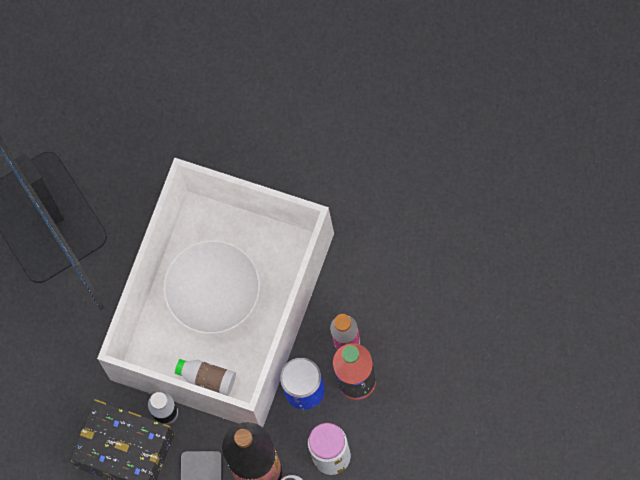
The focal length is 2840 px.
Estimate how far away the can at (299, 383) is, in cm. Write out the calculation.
Real size ≈ 7.1 cm
Endpoints: (284, 389), (321, 377)
Size in pixels = √((321 - 284)² + (389 - 377)²) = 39 px
Distance from the camera = focal length · real size / size in pixels = 2840 · 7.1 / 39 = 517.0 cm
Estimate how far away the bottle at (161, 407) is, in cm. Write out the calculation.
Real size ≈ 4.7 cm
Endpoints: (151, 413), (174, 402)
Size in pixels = √((174 - 151)² + (413 - 402)²) = 25 px
Distance from the camera = focal length · real size / size in pixels = 2840 · 4.7 / 25 = 533.9 cm
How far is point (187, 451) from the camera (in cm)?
522.0
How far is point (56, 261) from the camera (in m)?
5.33
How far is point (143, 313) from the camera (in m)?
5.30
